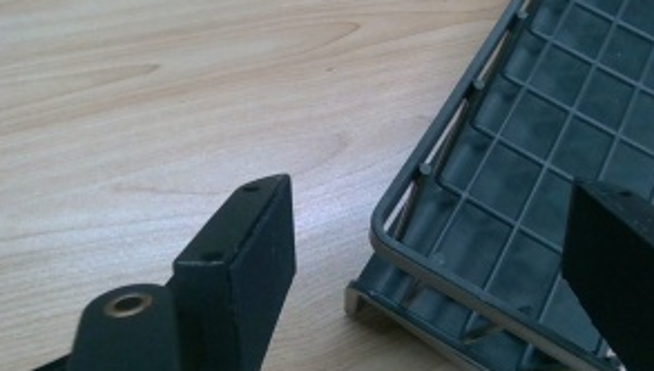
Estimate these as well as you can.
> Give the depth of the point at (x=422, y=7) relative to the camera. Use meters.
0.255 meters
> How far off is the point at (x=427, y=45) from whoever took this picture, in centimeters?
24.5 centimeters
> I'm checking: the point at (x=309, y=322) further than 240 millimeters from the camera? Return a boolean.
False
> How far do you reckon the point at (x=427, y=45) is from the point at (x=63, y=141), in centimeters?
17.4 centimeters
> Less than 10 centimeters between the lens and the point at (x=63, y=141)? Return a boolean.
False
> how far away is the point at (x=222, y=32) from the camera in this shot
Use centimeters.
24.6 centimeters
